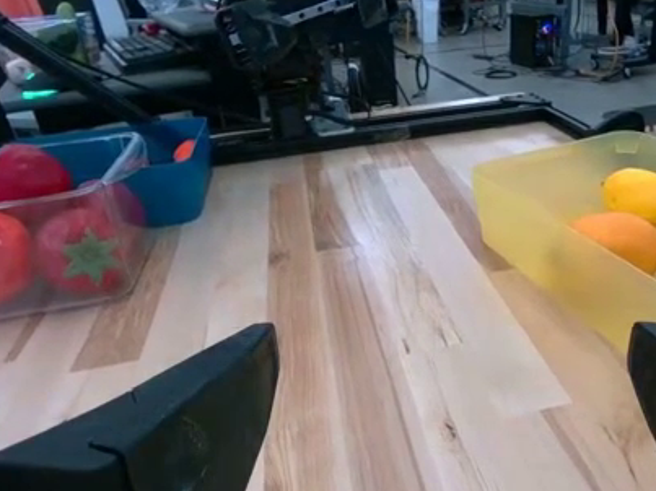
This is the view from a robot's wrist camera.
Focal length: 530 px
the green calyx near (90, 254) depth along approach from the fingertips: 11.3 inches.
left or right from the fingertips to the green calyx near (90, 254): Left.
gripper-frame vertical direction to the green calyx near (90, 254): Down.
